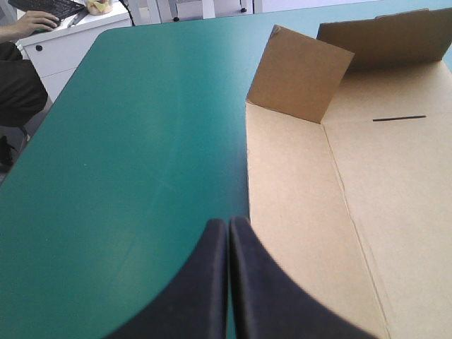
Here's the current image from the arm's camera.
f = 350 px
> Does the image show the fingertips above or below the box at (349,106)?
The fingertips appear below the box at (349,106) in the image.
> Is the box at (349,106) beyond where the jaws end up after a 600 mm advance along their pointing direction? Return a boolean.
false
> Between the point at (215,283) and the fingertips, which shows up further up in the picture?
In the picture, the fingertips appear further up.
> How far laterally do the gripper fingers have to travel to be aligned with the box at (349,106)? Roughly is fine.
153 mm right, more or less.
